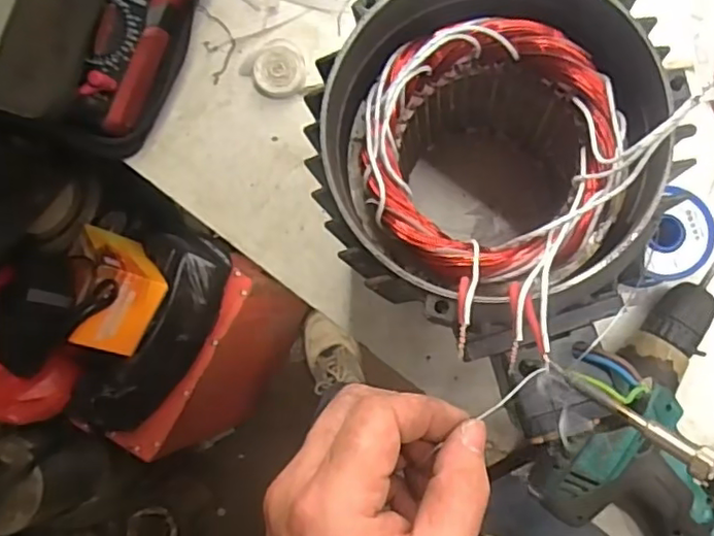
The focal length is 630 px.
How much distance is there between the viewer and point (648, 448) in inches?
16.40

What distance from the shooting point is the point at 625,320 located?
47.4cm

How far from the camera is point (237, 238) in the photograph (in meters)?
0.52

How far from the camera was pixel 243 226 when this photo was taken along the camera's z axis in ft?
1.70

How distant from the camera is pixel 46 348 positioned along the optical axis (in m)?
0.78

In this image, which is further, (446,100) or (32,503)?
(32,503)

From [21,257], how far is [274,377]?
0.59 meters

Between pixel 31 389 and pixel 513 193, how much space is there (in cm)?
64.2

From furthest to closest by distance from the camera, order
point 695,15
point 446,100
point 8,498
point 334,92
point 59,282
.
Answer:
point 8,498
point 59,282
point 695,15
point 446,100
point 334,92

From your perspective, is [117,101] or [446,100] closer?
[446,100]

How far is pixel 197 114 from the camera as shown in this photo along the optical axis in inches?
20.94

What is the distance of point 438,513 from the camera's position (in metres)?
0.23

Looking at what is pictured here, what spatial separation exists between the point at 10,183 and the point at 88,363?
0.24 meters

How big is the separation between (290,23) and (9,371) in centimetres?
55.4

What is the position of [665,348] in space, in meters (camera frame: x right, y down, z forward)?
(0.213, 0.056, 0.420)

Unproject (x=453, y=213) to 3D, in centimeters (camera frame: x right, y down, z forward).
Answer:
(7.7, -4.3, 49.7)

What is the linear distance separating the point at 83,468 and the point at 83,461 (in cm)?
1.4

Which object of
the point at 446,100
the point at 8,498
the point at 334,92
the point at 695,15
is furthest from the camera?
the point at 8,498

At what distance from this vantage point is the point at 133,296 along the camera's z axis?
0.76 metres

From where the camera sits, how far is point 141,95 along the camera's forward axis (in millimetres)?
513

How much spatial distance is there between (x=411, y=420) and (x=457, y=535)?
0.148ft

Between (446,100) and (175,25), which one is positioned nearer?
(446,100)

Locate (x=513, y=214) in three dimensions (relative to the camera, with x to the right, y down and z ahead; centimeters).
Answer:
(12.3, -4.1, 48.7)
